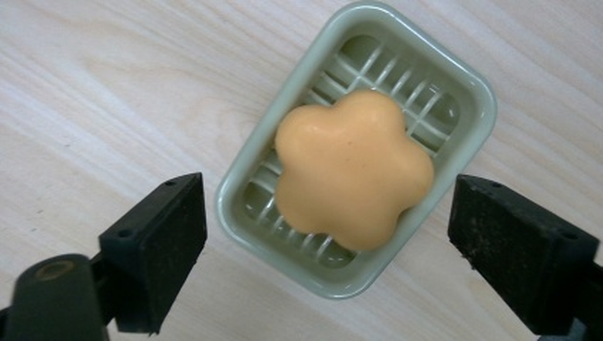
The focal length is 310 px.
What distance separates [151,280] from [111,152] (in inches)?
5.15

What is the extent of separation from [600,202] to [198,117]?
0.23 m

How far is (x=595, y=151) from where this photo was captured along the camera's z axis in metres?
0.17

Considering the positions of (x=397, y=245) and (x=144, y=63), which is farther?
(x=144, y=63)

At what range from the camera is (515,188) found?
0.17 meters

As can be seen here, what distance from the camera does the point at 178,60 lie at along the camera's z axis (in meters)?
0.16

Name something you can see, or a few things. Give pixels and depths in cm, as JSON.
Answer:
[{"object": "pale green slotted soap dish", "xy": [462, 80], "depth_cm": 13.4}, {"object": "orange flower-shaped soap", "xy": [354, 166], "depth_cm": 11.5}]

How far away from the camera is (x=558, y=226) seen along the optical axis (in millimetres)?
66

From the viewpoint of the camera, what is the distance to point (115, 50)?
16.2cm

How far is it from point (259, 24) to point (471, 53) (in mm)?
111

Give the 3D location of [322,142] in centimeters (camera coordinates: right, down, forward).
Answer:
(0.8, -1.0, 11.4)

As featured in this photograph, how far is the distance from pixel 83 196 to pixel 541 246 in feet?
0.68

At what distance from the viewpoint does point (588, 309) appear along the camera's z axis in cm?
6.2

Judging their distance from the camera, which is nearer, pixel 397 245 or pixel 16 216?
pixel 397 245

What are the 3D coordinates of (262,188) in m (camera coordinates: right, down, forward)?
(-0.019, 0.009, 0.159)

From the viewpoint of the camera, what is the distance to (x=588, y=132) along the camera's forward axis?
16.6 centimetres

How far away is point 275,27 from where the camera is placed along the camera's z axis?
15.9 cm
